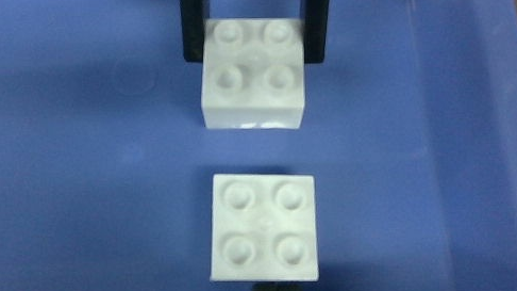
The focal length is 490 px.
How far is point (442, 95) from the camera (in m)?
0.18
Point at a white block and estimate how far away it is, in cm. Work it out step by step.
Position in the image: (262, 212)
Opposite edges: (264, 175), (264, 279)
Apparent span = 279 - 175 = 104 px
Physical span: about 3.1 cm
Depth = focal length * physical span / apparent span = 490 * 3.1 / 104 = 14.6 cm
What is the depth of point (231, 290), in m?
0.16
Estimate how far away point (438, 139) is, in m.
0.18
